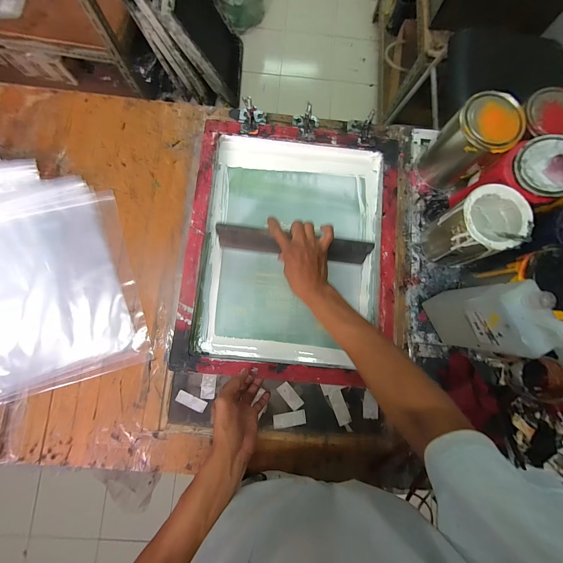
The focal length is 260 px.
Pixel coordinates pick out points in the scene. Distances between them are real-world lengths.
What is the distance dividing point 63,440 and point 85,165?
1.756ft

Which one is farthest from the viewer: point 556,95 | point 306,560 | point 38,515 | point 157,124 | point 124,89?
point 124,89

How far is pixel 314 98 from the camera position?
4.701 ft

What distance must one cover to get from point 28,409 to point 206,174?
54.7cm

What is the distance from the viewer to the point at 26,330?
518 mm

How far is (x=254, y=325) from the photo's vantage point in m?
0.526

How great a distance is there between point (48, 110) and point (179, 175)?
0.299 meters

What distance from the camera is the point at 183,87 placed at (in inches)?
52.34

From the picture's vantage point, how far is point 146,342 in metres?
0.515

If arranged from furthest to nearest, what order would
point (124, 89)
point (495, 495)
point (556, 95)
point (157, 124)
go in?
point (124, 89)
point (157, 124)
point (556, 95)
point (495, 495)

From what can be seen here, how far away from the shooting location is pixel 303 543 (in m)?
0.271

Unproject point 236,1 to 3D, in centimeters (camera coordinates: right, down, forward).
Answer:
(-22.7, -140.4, 132.5)

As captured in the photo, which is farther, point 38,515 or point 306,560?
point 38,515

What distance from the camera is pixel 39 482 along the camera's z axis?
3.726 ft

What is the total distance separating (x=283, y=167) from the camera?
0.585 metres

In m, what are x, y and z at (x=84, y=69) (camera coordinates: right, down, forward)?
(-0.987, -1.060, 1.324)

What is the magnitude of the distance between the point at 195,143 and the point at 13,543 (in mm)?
1724

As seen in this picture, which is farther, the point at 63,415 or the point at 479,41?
the point at 479,41

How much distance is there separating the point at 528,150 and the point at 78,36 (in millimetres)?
1469

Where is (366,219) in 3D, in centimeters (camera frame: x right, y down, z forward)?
(18.1, -13.1, 56.4)

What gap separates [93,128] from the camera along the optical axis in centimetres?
56.1

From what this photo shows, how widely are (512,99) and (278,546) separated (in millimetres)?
726

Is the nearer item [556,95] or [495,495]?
[495,495]
